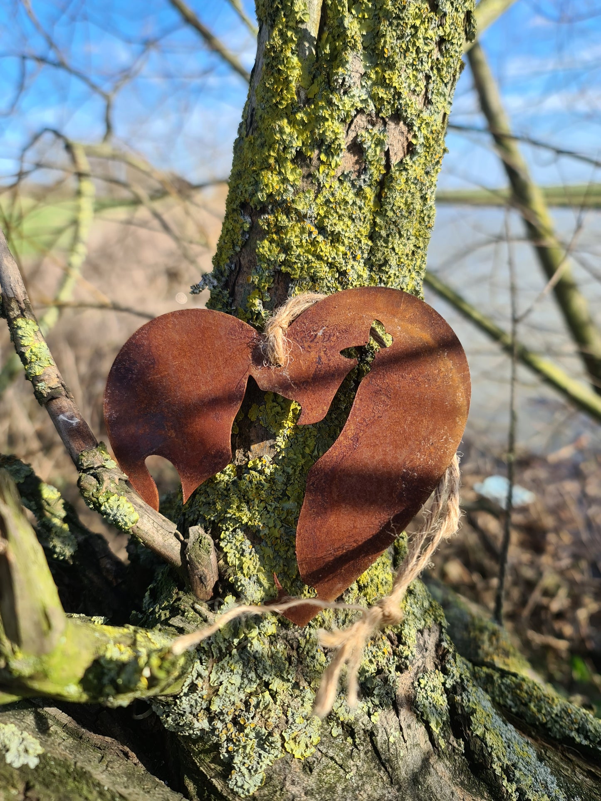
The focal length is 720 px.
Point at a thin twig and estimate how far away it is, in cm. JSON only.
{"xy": [510, 435], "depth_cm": 30.6}
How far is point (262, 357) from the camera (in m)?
0.18
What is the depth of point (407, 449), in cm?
17.9
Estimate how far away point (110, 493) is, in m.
0.17
